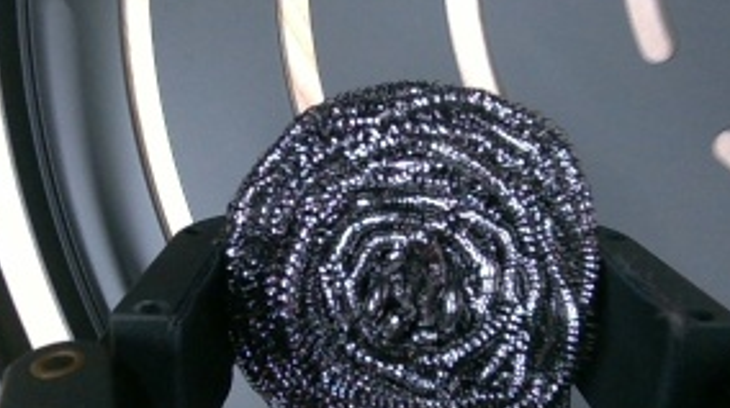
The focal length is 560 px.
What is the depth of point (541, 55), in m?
0.130
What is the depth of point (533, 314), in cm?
6.6
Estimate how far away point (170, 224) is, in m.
0.140
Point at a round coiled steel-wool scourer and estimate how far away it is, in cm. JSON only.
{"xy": [412, 252], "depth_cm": 6.5}
